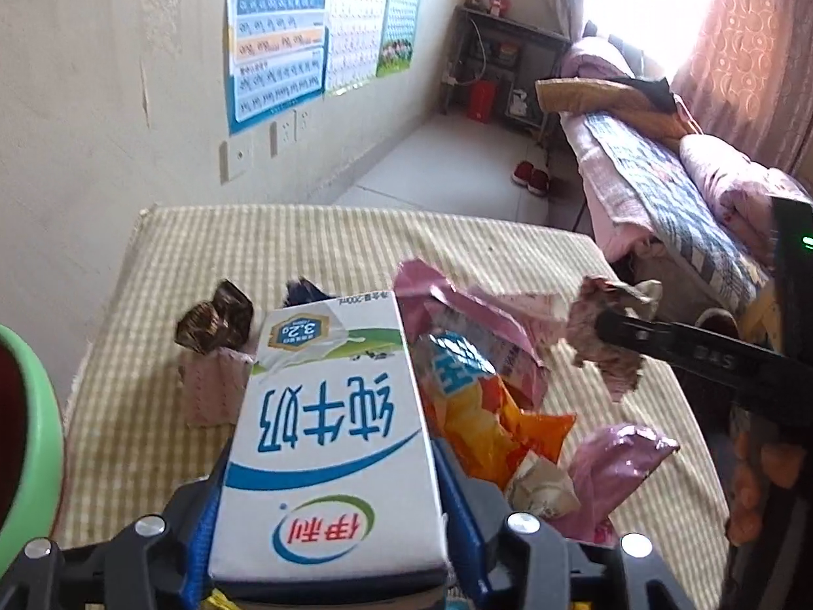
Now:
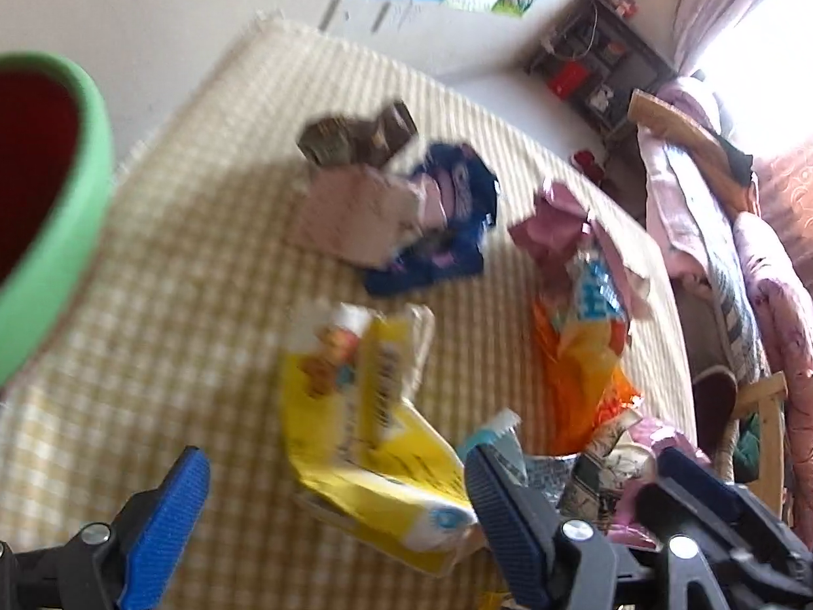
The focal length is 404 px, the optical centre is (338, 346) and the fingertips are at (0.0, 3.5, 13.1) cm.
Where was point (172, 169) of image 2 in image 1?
[99, 393]
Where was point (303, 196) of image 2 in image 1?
[183, 389]
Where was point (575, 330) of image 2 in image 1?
[444, 406]
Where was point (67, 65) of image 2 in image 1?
out of view
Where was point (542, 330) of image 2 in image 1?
[427, 412]
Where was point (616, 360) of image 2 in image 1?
[494, 417]
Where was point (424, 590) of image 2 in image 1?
out of view
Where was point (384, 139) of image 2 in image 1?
[221, 320]
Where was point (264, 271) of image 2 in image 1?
[177, 454]
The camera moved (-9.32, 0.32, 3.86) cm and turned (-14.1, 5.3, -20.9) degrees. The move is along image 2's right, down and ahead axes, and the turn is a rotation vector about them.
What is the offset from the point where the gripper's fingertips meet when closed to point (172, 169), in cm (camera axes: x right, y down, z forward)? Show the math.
Match in image 1: (99, 393)
Lens distortion: too large to triangulate
Depth ≈ 18.7 cm
Right of the camera ≈ -8.8 cm
Down from the camera ≈ -9.4 cm
Offset = (right, down, depth) - fingertips = (-8.8, -9.4, 18.7) - (0.0, 3.5, 13.1) = (-8.8, -12.9, 5.6) cm
Between the fingers? no
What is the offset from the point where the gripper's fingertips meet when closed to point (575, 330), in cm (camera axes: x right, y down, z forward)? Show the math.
Match in image 1: (444, 406)
Lens distortion: too large to triangulate
Depth ≈ 19.0 cm
Right of the camera ≈ 12.7 cm
Down from the camera ≈ -0.9 cm
Offset = (right, down, depth) - fingertips = (12.7, -0.9, 19.0) - (0.0, 3.5, 13.1) = (12.7, -4.4, 5.9) cm
Between the fingers? no
